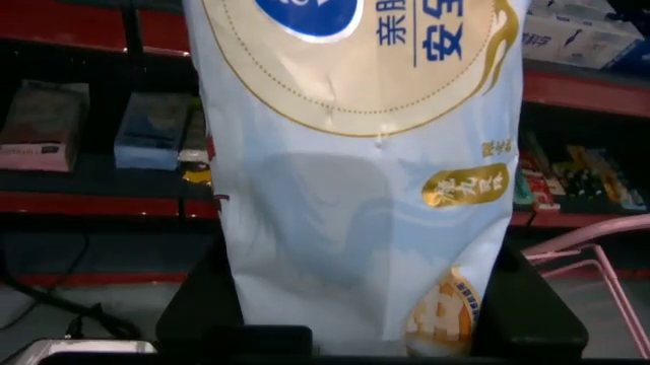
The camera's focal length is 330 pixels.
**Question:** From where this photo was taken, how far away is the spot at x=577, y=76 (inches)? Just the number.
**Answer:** 18

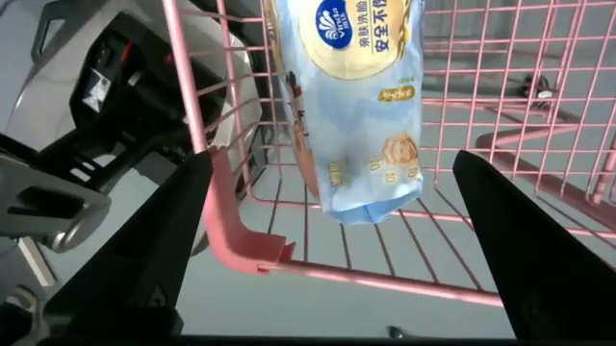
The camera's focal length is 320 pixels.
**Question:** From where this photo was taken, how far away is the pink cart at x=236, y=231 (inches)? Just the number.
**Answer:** 8

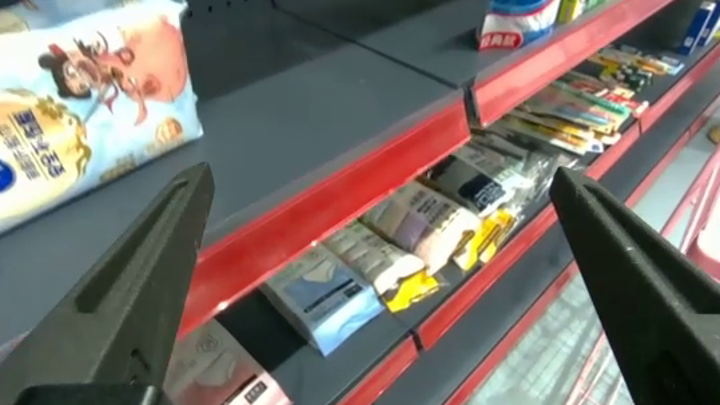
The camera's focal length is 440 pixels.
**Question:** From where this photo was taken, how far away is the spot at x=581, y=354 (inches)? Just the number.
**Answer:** 48

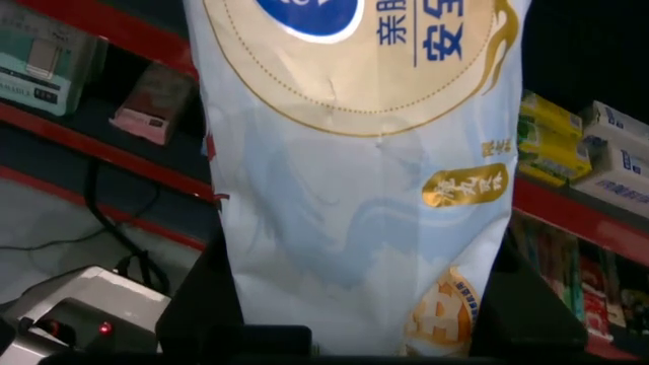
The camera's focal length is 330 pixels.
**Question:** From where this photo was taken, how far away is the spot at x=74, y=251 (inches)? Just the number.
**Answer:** 44

